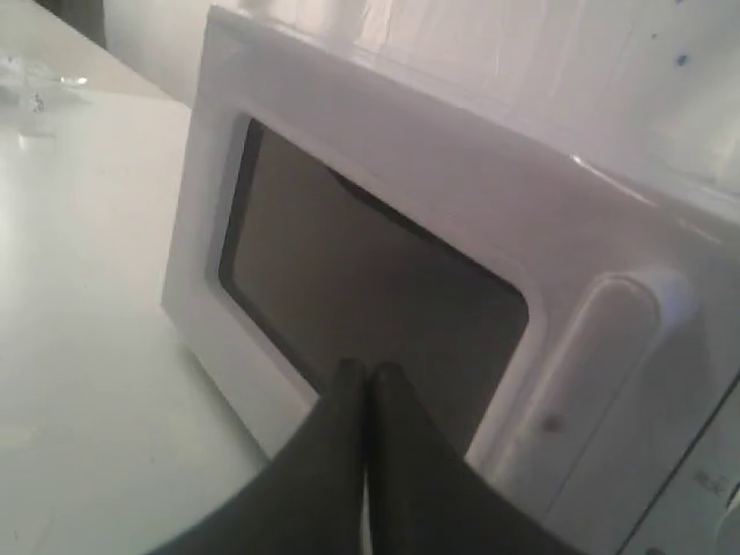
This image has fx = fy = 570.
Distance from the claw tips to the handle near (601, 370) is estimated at 0.079 meters.
